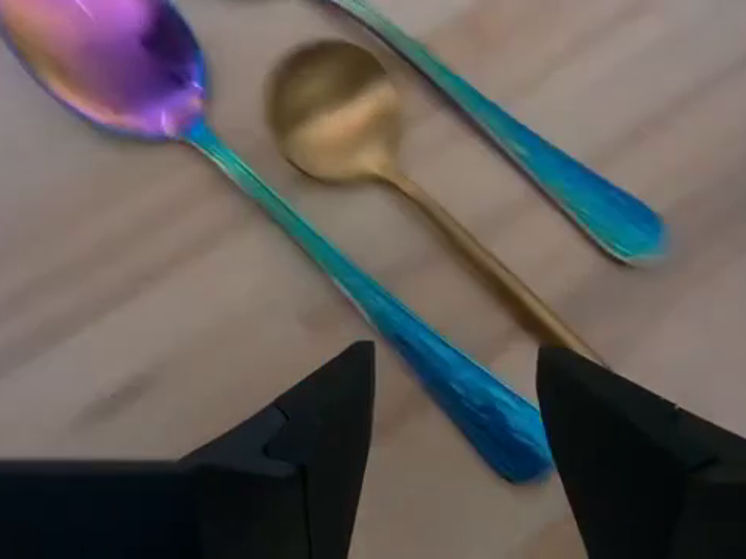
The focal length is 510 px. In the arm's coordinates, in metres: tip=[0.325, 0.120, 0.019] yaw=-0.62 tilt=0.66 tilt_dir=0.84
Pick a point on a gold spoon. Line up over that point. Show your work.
Gold spoon: at (338, 118)
Spot straight below the gripper: (451, 381)
Gap right in the picture ≈ -0.032 m
Gap up in the picture ≈ 0.068 m
Picture right, in the arm's axes = (cos(yaw), sin(yaw)) = (cos(-0.62), sin(-0.62)) = (0.814, -0.581)
Picture up, in the arm's axes = (-sin(yaw), cos(yaw)) = (0.581, 0.814)
Move = gap right * picture right + gap up * picture up = -0.032 * (0.814, -0.581) + 0.068 * (0.581, 0.814) = (0.013, 0.074) m
Goal = tip + move = (0.325, 0.120) + (0.013, 0.074) = (0.338, 0.194) m
Distance to move = sqrt(0.013^2 + 0.074^2) = 0.075 m
Lined up to begin with (within 0.02 m)? 0.075 >= 0.02, so no
